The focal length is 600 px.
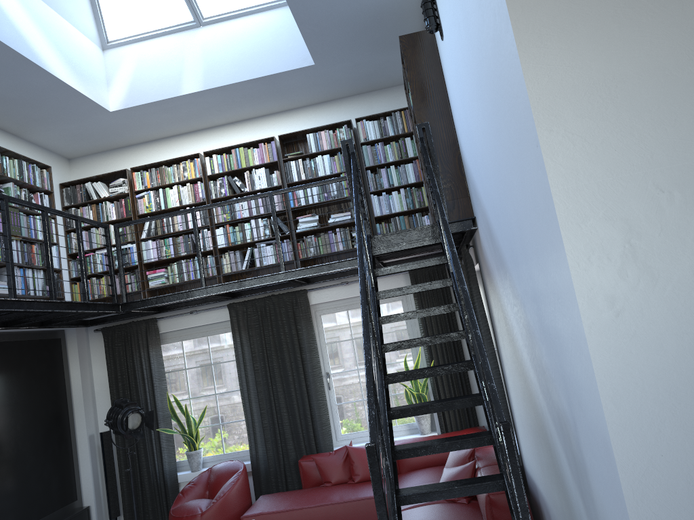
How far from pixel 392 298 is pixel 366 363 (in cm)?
385

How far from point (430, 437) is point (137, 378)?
3.38 m

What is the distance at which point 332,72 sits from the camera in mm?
6344

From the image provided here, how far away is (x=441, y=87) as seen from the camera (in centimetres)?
489

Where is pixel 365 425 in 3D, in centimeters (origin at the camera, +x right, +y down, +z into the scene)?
(21, 212, 671)

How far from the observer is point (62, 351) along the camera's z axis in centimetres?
676

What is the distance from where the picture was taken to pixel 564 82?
214 centimetres

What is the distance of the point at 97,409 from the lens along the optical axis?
23.0 ft

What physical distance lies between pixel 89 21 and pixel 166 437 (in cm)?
452

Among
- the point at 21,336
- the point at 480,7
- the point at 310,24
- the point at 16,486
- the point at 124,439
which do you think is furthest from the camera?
the point at 124,439

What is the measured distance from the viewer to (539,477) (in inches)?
156

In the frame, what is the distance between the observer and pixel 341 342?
22.5ft

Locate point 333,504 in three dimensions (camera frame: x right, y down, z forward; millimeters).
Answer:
(-126, 2443, 5466)

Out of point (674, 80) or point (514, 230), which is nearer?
point (674, 80)

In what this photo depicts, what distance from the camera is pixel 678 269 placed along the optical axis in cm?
201

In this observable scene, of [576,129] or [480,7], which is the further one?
[480,7]

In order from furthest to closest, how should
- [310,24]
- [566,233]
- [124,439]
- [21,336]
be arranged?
1. [124,439]
2. [21,336]
3. [310,24]
4. [566,233]

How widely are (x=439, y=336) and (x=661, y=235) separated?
6.08 feet

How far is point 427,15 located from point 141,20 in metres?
3.35

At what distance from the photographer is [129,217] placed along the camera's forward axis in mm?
6970

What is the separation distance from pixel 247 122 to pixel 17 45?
2760 mm

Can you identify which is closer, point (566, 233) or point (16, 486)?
point (566, 233)

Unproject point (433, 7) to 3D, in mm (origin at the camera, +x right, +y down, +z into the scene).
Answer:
(637, -1687, 4424)
